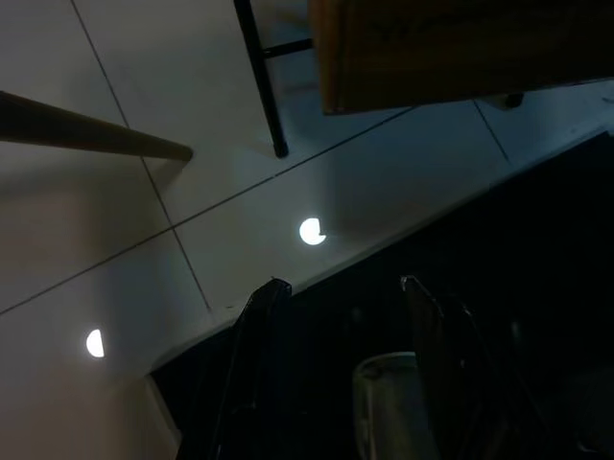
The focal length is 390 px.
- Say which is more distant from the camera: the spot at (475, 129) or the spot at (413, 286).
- Seen from the camera, of the spot at (475, 129) and the spot at (413, 286) the further one is the spot at (475, 129).
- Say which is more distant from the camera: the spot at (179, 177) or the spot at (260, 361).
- Seen from the camera, of the spot at (179, 177) and the spot at (260, 361) the further one is the spot at (179, 177).
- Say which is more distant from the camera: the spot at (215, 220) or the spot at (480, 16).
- Seen from the camera, of the spot at (215, 220) and the spot at (480, 16) the further one is the spot at (215, 220).
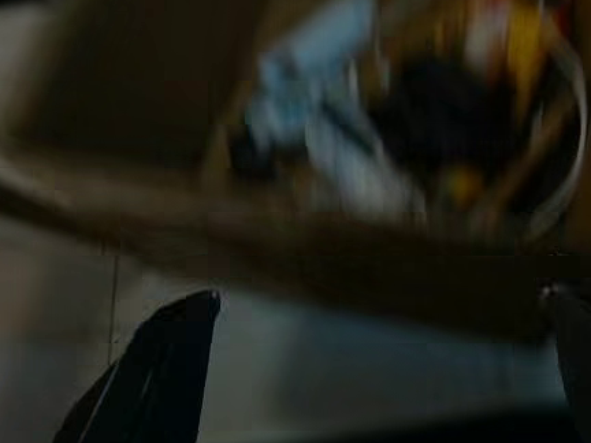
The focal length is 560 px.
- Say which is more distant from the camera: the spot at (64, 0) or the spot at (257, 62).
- Seen from the camera, of the spot at (64, 0) and the spot at (257, 62) the further one is the spot at (257, 62).
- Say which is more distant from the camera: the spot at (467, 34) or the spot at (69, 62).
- Seen from the camera, of the spot at (467, 34) and the spot at (69, 62) the further one is the spot at (467, 34).
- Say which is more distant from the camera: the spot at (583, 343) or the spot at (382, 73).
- Seen from the camera, of the spot at (583, 343) and the spot at (382, 73) the further one is the spot at (382, 73).
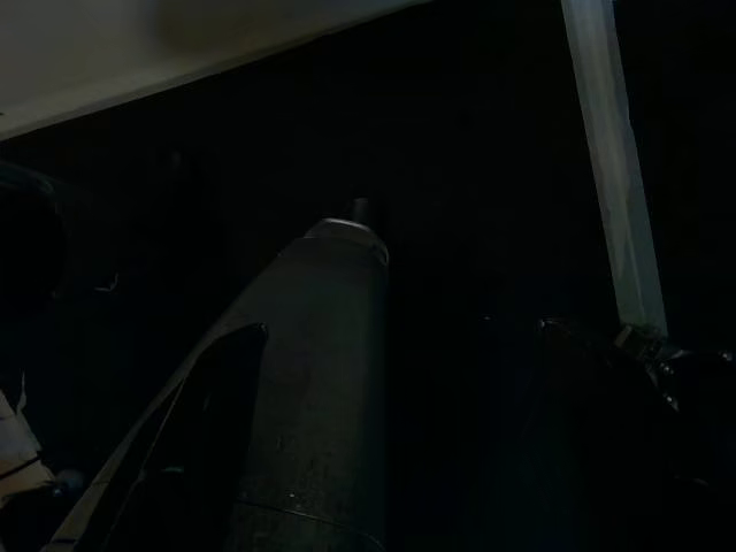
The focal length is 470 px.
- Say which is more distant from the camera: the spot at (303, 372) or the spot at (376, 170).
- Seen from the camera, of the spot at (303, 372) and the spot at (376, 170) the further one is the spot at (376, 170).
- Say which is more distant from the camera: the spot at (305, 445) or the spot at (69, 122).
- Seen from the camera, of the spot at (305, 445) and the spot at (69, 122) the further one is the spot at (69, 122).
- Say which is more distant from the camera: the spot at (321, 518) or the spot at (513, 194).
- Seen from the camera, of the spot at (321, 518) and the spot at (513, 194) the further one is the spot at (513, 194).
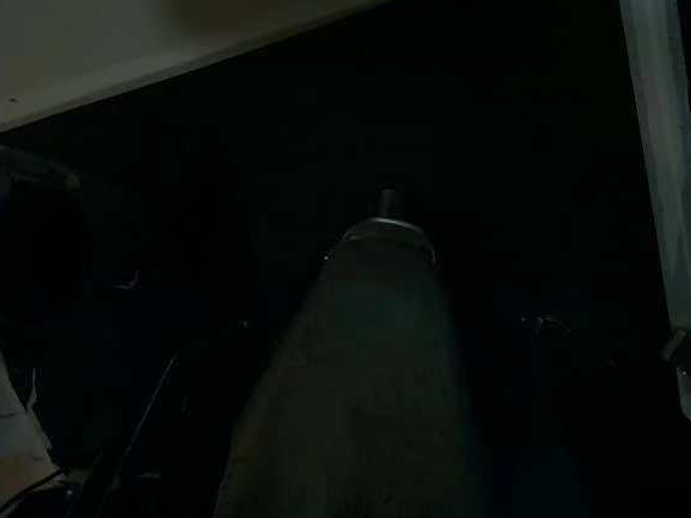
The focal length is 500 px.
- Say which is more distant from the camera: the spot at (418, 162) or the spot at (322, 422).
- Seen from the camera, of the spot at (418, 162) and the spot at (322, 422) the further one is the spot at (418, 162).
